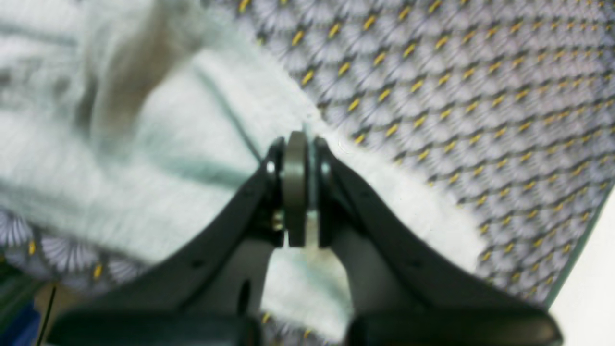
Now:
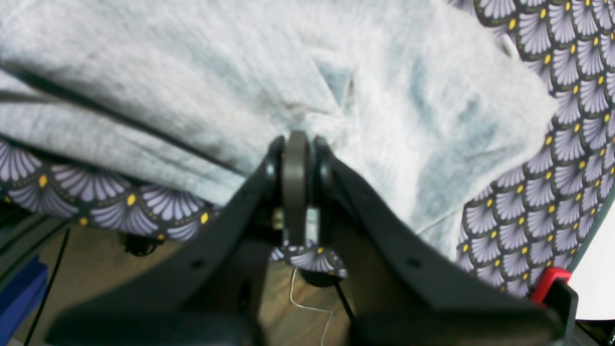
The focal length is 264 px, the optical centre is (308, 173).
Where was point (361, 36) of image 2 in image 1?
hidden
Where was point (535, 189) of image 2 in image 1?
hidden
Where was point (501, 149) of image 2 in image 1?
hidden
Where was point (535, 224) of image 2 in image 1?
hidden
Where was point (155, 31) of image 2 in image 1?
[205, 169]
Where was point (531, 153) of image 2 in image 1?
hidden
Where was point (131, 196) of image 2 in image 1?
hidden
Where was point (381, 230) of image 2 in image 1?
on the gripper
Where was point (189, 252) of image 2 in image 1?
on the gripper
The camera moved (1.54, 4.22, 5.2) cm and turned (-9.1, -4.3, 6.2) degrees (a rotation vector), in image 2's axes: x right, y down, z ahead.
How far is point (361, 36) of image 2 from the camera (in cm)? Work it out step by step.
In image 1: hidden, so can't triangulate
Estimated depth ≈ 13.0 cm
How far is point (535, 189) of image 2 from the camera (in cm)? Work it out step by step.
In image 1: hidden, so can't triangulate
Estimated depth ≈ 20.5 cm
